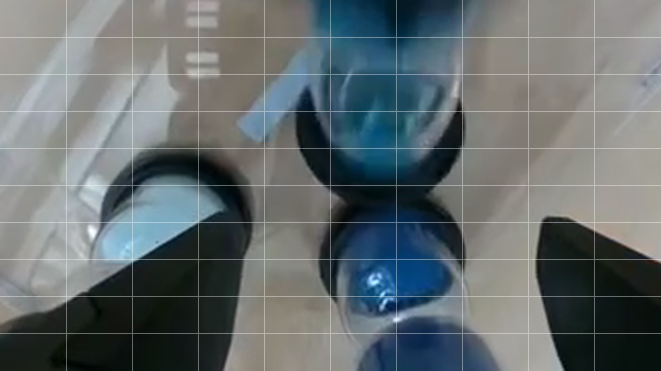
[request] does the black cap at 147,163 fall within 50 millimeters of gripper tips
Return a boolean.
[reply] false
